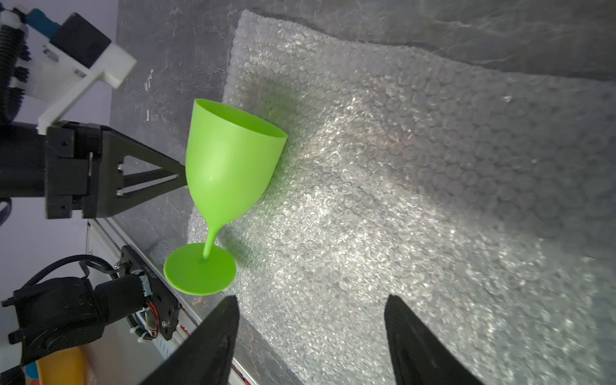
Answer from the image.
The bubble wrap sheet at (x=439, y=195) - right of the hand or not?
yes
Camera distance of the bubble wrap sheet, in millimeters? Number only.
161
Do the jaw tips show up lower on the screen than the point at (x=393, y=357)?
no
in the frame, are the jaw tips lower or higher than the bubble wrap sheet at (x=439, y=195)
lower
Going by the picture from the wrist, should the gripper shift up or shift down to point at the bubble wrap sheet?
up
